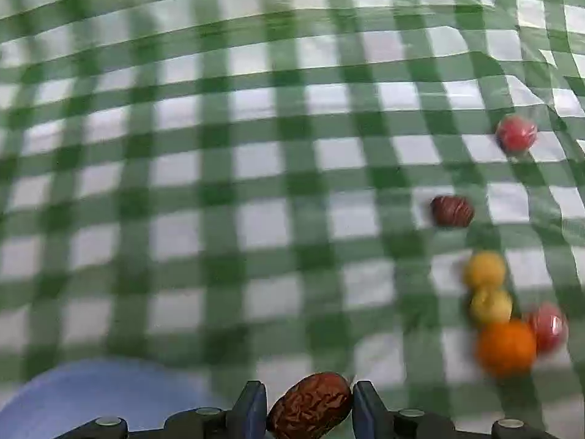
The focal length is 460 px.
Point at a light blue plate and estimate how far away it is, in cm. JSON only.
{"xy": [78, 393], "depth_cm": 23.2}
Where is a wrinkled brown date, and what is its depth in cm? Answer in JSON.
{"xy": [316, 404], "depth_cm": 14.2}
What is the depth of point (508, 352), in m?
0.253
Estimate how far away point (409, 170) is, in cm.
33.2
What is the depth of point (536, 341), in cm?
26.3
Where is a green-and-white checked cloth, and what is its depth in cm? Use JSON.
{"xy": [170, 119], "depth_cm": 34.2}
